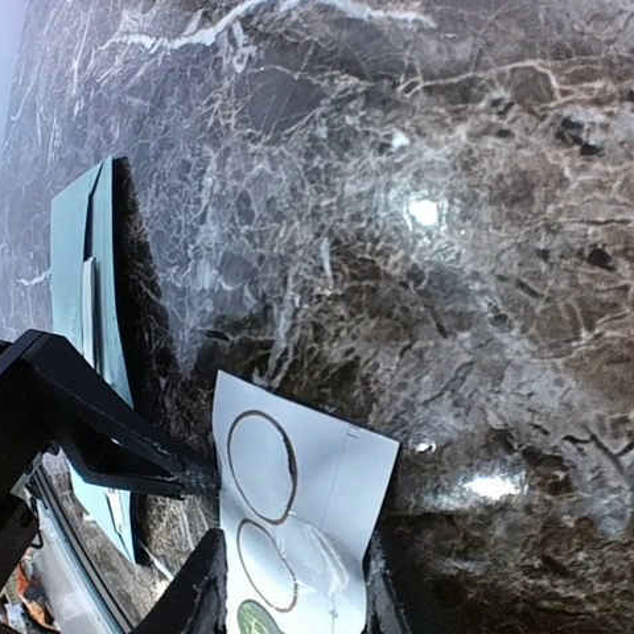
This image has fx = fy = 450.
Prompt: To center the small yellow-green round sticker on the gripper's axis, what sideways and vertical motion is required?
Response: You point straight at the small yellow-green round sticker after moving 1.7 cm to the left and 6.5 cm down.

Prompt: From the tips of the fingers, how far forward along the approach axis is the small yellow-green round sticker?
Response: The fingertips would come level with the small yellow-green round sticker after a forward move of 1.6 cm.

